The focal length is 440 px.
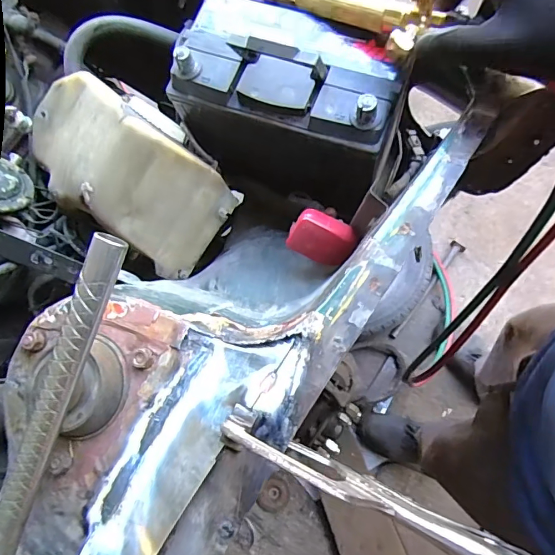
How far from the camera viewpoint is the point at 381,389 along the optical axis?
1272 millimetres

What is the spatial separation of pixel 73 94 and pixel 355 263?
1.366 feet

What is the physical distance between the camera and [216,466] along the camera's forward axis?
1.014 feet

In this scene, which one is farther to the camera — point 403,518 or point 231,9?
point 231,9

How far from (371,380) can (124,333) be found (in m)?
1.049

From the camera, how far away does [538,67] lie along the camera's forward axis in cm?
32.6

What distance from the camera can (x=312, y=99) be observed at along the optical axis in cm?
42.4

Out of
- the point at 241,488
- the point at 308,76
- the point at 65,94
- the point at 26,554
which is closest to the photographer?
the point at 241,488

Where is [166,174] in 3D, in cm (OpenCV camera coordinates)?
(-11.7, -10.9, 46.2)

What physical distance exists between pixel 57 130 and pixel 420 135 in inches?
17.89

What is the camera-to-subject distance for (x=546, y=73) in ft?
1.076

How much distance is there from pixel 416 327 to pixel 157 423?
1.156 meters

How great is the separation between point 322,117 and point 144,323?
25.0 centimetres

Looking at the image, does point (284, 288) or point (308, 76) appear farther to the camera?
point (284, 288)

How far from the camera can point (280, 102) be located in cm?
42.5

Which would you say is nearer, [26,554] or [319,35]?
[26,554]

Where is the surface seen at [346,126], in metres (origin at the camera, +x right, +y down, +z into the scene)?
(0.065, -0.142, 0.412)

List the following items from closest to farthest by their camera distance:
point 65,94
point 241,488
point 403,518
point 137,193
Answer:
point 403,518
point 241,488
point 137,193
point 65,94

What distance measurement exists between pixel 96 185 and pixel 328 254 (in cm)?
25.0

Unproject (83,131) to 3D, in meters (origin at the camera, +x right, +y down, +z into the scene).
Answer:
(-0.217, -0.163, 0.490)

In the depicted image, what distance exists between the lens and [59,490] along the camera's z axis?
331mm

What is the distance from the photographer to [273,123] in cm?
43.7

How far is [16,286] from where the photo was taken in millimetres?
634
